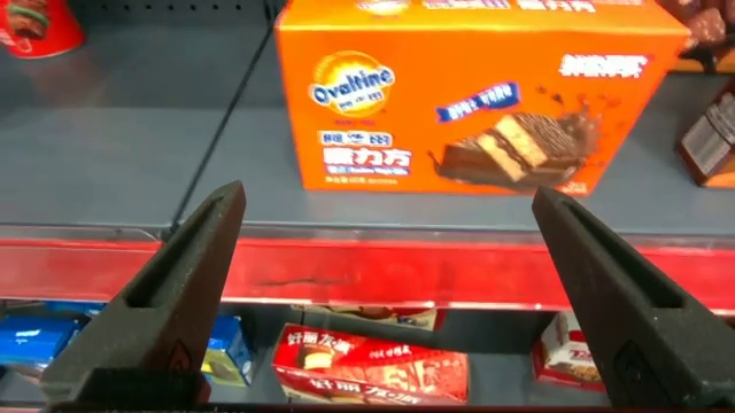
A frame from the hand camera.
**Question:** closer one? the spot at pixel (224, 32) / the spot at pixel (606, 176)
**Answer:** The spot at pixel (606, 176).

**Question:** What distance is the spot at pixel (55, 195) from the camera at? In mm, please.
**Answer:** 238 mm.

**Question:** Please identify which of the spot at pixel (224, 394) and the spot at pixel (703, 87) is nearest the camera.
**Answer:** The spot at pixel (703, 87).

